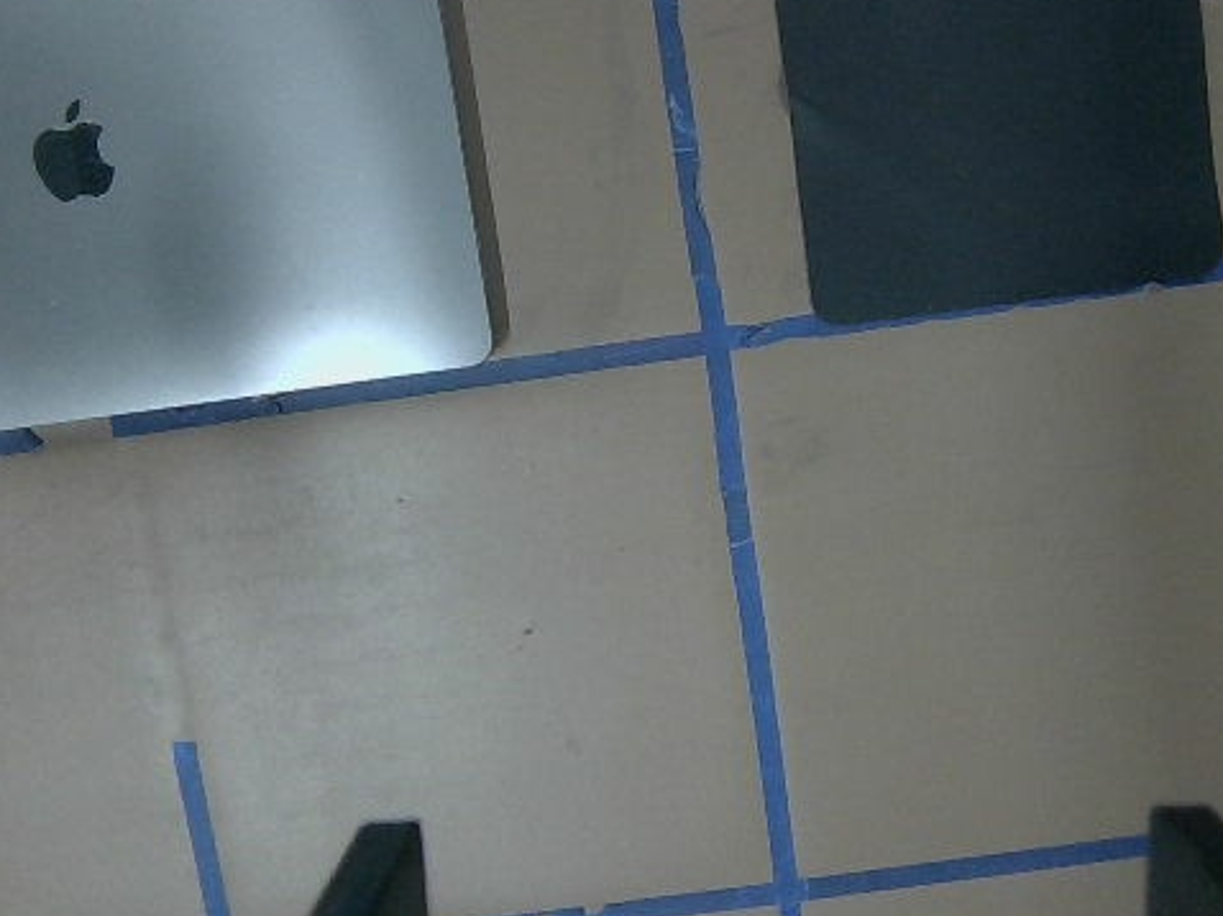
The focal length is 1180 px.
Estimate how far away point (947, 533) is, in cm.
49.0
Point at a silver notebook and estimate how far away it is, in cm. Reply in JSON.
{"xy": [175, 131], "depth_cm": 46.3}
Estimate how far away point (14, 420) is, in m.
0.476
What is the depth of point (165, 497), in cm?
48.7
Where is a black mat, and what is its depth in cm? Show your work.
Position in the image: (986, 42)
Edges: (782, 63), (1200, 25)
Size in pixels = √((1200 - 782)² + (63 - 25)²) = 420 px
Actual size ≈ 16.4 cm
Distance from the camera = focal length × actual size / size in pixels = 1180 × 16.4 / 420 = 46.1 cm
